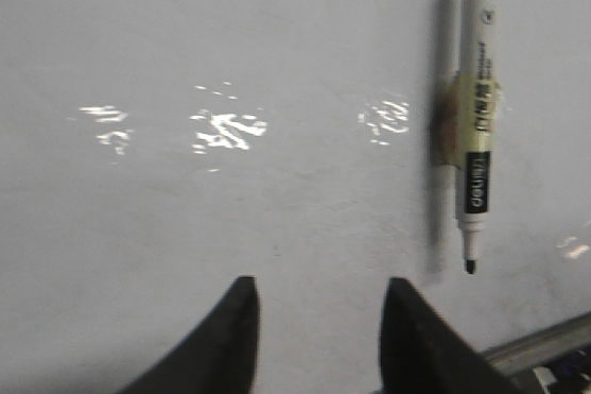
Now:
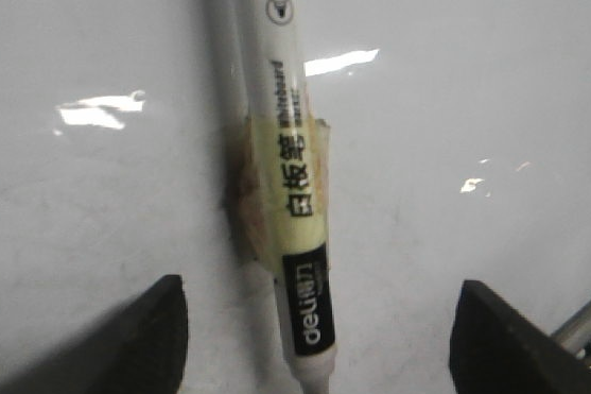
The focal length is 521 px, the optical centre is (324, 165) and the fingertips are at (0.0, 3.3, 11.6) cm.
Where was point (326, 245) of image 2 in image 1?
[491, 154]
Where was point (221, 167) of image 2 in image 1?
[432, 106]
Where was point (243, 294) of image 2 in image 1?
[431, 184]
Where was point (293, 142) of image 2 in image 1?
[483, 88]
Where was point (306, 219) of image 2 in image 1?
[484, 132]
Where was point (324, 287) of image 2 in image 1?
[488, 176]
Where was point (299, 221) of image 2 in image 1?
[480, 133]
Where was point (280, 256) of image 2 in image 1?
[465, 152]
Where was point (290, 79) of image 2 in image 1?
[487, 53]
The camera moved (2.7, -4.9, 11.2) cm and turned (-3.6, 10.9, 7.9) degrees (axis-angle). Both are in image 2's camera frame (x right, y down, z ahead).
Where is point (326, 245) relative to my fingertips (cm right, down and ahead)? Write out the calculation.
In image 1: (491, 154)
Lens distortion: small
Corrected for the turn = (491, 154) rotated by (3.6, -10.9, -7.9) degrees = (382, 107)
Disparity in y = 107 − 245 = -138 px
Pixels from centre = 107 − 165 = -58 px
Depth = (focal length × move down − pixels from centre × move ahead) ÷ disparity = (521 × (-4.9) − (-58) × 11.2) ÷ (-138) = (-2552.9 − (-649.6)) ÷ (-138) = -1903.3 ÷ (-138) = 13.8 cm
Right of the camera = (x − centre x) × depth ÷ focal length = (326 − 324) × 13.8 ÷ 521 = 0.1 cm
Down from the camera = (y − centre y) × depth ÷ focal length = (245 − 165) × 13.8 ÷ 521 = 2.1 cm
From the fingertips = (right, down, depth) − fingertips = (0.1, 2.1, 13.8) − (0.0, 3.3, 11.6) = (0.1, -1.2, 2.2) cm
Between the fingers? no
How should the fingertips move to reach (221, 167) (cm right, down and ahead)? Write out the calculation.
In image 1: (432, 106)
Lens distortion: small
Corrected for the turn = (432, 106) rotated by (3.6, -10.9, -7.9) degrees = (321, 67)
Disparity in x = 321 − 221 = 100 px
Pixels from centre = 321 − 324 = -3 px
Depth = (focal length × move right − pixels from centre × move ahead) ÷ disparity = (521 × 2.7 − (-3) × 11.2) ÷ 100 = (1406.7 − (-33.6)) ÷ 100 = 1440.3 ÷ 100 = 14.4 cm
Right of the camera = (x − centre x) × depth ÷ focal length = (221 − 324) × 14.4 ÷ 521 = -2.8 cm
Down from the camera = (y − centre y) × depth ÷ focal length = (167 − 165) × 14.4 ÷ 521 = 0.1 cm
From the fingertips = (right, down, depth) − fingertips = (-2.8, 0.1, 14.4) − (0.0, 3.3, 11.6) = (-2.8, -3.2, 2.8) cm
Between the fingers? no
